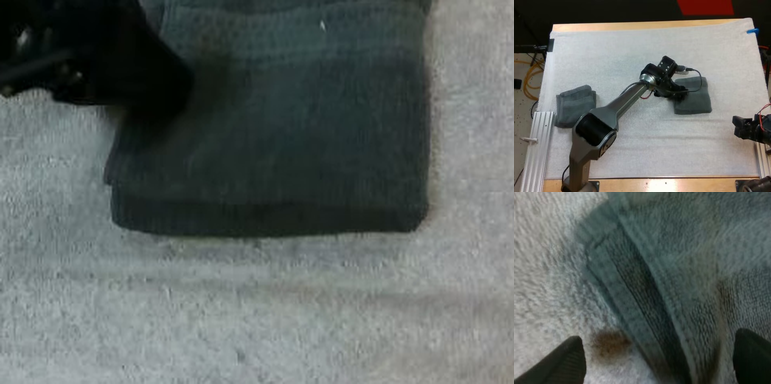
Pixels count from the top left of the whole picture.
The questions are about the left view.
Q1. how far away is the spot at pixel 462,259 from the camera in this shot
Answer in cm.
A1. Close to 41.6 cm.

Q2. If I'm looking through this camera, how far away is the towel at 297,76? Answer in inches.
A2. It's about 17.9 in away.

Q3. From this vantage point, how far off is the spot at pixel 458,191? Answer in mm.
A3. It's roughly 427 mm from the lens.

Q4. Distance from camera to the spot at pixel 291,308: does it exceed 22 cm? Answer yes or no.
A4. Yes

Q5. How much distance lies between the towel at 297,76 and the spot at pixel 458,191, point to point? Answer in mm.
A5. It's about 93 mm.

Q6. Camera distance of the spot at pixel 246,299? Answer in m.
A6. Somewhere near 0.436 m.

